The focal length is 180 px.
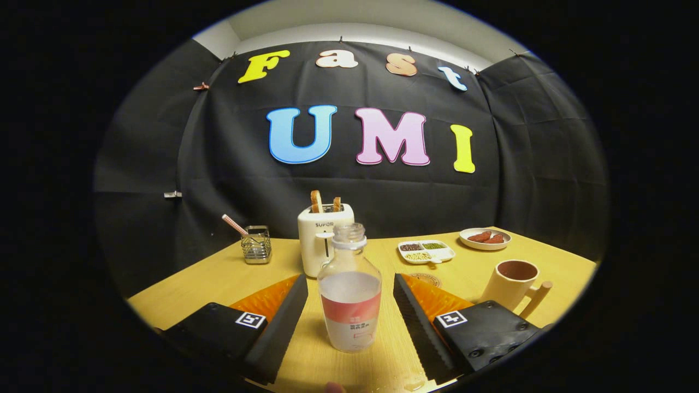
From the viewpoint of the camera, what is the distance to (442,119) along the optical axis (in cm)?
77.5

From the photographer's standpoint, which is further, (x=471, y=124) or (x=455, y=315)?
(x=471, y=124)

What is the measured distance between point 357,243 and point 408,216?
2.171 feet

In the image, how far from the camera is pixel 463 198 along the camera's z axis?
0.823 m

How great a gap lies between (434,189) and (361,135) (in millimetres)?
436

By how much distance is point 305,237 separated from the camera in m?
0.360

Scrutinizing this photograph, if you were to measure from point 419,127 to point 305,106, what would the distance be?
21.22 inches

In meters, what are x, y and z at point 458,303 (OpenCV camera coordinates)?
(0.064, 0.071, 0.080)

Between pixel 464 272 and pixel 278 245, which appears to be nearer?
pixel 464 272

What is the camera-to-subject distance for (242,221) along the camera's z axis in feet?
2.156

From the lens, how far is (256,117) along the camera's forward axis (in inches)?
24.60

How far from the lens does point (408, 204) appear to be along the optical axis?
0.764 metres

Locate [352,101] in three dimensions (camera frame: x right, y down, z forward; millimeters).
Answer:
(-13, -535, 692)

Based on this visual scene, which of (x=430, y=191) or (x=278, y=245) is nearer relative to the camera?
(x=278, y=245)

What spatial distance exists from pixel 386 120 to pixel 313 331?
0.867 m

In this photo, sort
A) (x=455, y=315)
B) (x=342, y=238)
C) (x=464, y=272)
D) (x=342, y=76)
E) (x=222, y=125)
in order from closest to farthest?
(x=455, y=315)
(x=342, y=238)
(x=464, y=272)
(x=222, y=125)
(x=342, y=76)

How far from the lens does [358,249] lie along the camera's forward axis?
0.492 ft

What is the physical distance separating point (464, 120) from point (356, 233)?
1.087 m

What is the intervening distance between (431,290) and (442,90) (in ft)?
3.865

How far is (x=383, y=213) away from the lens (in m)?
0.747

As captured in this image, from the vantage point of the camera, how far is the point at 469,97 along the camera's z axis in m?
0.811

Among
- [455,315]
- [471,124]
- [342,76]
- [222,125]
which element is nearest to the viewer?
[455,315]

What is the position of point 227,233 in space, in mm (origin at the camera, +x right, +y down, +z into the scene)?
(-565, 152, 640)
